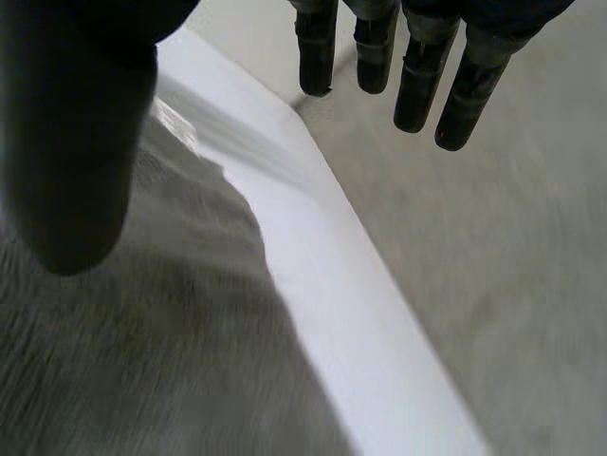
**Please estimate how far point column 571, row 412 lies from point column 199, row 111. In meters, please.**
~0.626 meters

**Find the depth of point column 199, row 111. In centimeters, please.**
The depth is 46.6 centimeters.

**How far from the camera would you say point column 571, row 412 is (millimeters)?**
Depth: 494 millimeters.

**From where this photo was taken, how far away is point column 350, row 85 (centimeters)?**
Roughly 82.7 centimeters from the viewpoint.

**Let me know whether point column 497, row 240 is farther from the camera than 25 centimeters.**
Yes

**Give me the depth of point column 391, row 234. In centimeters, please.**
69.5 centimeters from the camera.

